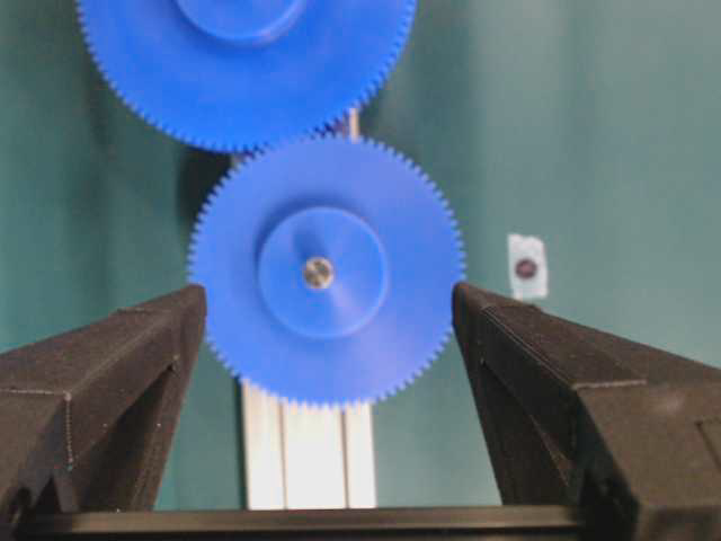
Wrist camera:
Q: What is the distance between the camera and pixel 524,187 in centimetres? A rough figure will do.
A: 36 cm
Q: I want to know how far pixel 652,369 is from the camera. [centimetres] A rough figure will do.
A: 10 cm
Q: Depth order question: does the small gear @ 326,271 come after pixel 647,334 going away from the camera?
A: no
